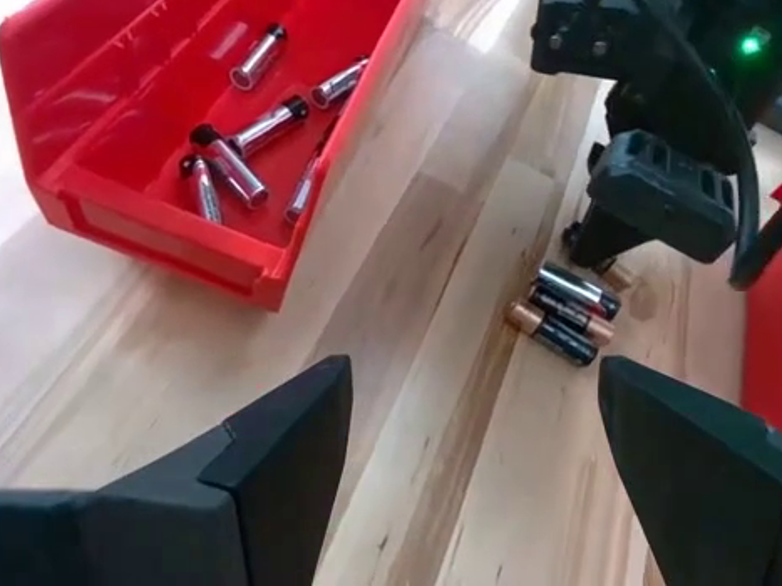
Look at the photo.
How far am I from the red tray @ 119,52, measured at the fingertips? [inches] 7.7 inches, roughly.
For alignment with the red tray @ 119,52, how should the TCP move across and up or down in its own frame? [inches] The gripper should go 5.1 inches left and 2.8 inches up.
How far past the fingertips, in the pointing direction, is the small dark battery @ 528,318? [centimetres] The small dark battery @ 528,318 is 16.0 centimetres ahead.
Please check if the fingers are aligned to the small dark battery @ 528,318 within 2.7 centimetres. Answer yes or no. No
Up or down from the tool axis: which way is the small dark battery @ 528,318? It's down in the gripper's frame.
